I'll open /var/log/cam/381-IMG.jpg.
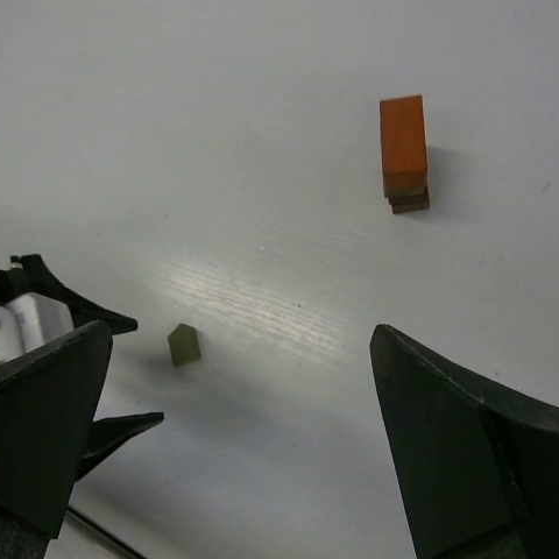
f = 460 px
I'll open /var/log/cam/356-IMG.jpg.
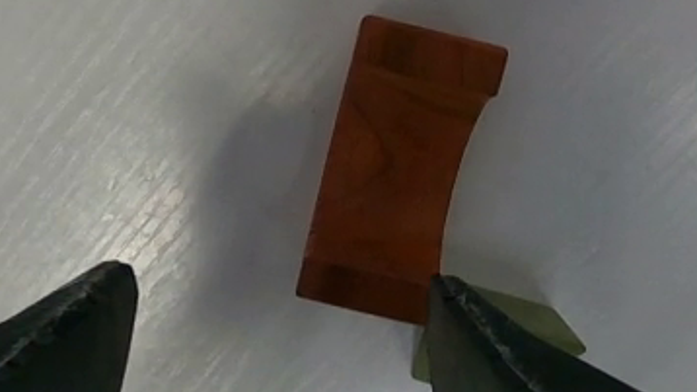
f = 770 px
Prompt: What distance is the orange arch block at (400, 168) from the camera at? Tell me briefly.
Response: Estimated at 167 millimeters.

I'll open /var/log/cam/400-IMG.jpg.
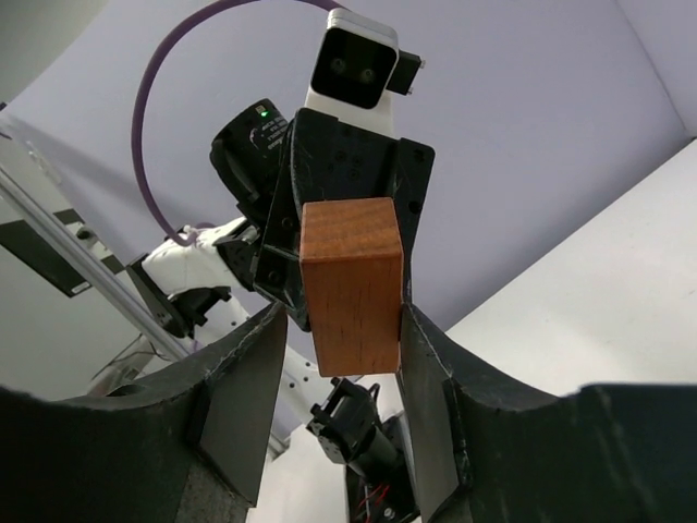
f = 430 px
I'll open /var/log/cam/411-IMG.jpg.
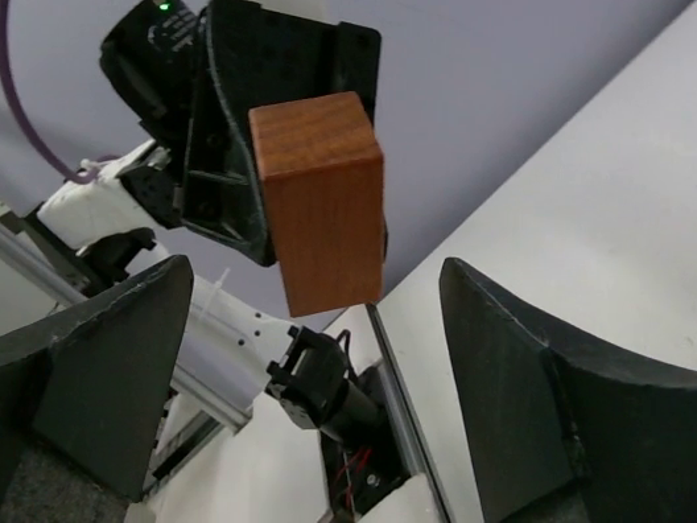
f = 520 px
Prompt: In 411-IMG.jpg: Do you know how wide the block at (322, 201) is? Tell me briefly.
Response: About 30 millimeters, judging by the image.

